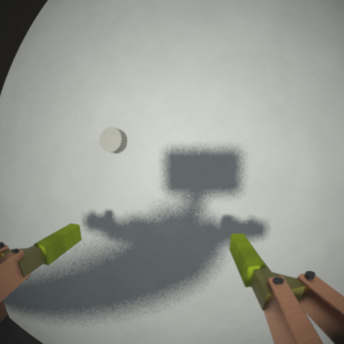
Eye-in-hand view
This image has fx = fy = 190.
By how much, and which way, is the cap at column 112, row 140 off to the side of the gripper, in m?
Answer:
That's 0.040 m to the left.
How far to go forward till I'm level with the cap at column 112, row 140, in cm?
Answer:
4.3 cm or so.
